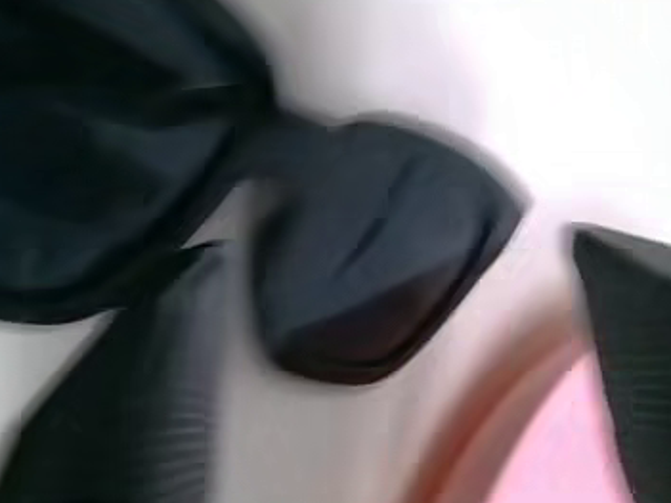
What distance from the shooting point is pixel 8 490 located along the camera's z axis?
0.06 m

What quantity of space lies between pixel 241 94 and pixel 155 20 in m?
0.02

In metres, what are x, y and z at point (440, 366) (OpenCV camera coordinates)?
(0.024, 0.026, 0.176)

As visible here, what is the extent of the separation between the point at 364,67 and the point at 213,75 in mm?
49

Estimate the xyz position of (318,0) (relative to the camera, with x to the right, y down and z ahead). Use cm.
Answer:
(-0.3, -4.7, 13.8)

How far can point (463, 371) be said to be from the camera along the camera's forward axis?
0.18m

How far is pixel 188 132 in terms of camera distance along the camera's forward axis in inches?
4.20

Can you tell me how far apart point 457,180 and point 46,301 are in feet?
0.30

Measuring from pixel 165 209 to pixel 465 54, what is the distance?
3.84 inches

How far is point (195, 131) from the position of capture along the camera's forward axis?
0.353 feet

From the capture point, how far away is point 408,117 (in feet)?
0.53

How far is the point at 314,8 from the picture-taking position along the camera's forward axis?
13.8 cm

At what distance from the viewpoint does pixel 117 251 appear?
101mm

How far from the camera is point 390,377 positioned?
163 mm

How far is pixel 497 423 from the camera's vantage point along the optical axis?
0.18 m

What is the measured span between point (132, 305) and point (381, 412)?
0.09 m

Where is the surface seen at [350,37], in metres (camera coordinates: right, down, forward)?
(0.003, -0.042, 0.146)
